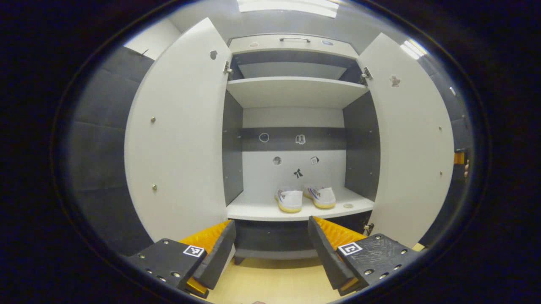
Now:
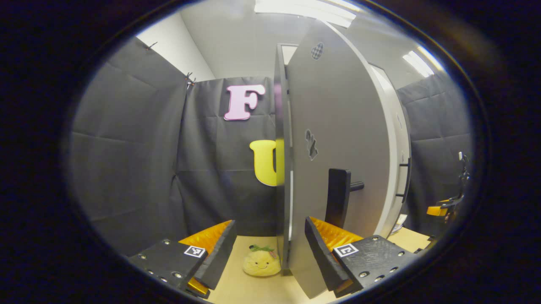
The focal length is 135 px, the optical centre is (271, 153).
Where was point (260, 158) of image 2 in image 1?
hidden
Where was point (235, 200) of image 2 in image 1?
hidden
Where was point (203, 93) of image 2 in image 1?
hidden
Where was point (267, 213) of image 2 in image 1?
hidden
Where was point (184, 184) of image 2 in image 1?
hidden
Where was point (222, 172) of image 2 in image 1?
hidden
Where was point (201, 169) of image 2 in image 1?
hidden
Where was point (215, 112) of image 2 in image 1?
hidden
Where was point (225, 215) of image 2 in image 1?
hidden
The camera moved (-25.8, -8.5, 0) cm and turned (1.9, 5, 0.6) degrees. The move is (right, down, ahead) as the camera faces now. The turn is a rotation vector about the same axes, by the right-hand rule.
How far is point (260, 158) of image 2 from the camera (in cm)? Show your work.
Match in image 1: hidden, so can't triangulate
Estimated depth ~ 86.9 cm
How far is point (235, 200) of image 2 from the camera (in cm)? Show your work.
Match in image 1: hidden, so can't triangulate
Estimated depth ~ 83.6 cm
